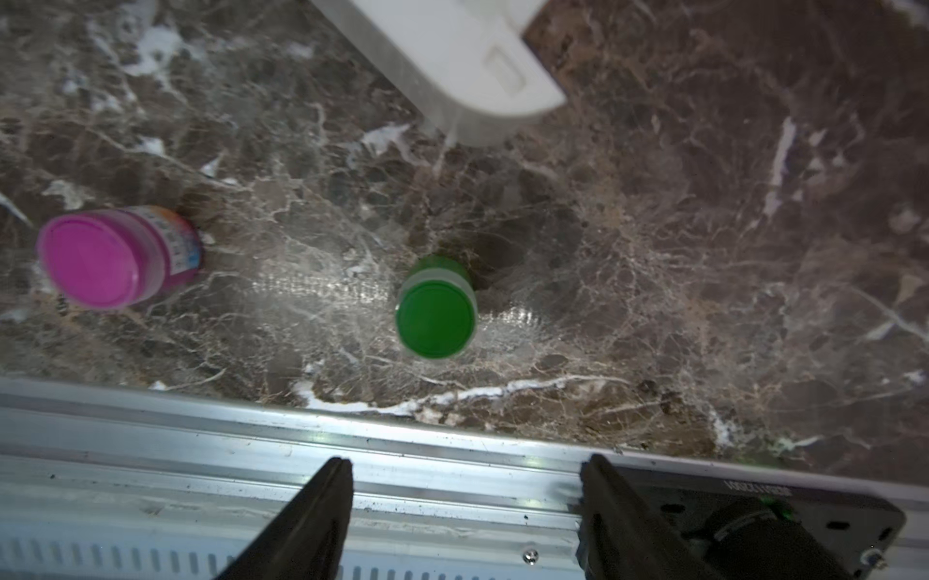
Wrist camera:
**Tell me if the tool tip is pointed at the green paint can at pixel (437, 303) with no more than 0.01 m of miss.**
No

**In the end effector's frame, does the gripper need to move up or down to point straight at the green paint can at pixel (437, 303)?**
Up

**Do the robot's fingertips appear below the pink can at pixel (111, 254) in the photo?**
Yes

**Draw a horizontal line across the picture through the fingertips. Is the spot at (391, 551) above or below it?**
Below

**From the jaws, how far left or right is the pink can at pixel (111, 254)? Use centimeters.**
Left by 12 cm

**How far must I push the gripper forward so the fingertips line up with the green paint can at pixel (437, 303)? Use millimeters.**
46 mm

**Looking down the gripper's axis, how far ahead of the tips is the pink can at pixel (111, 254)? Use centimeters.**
4 cm

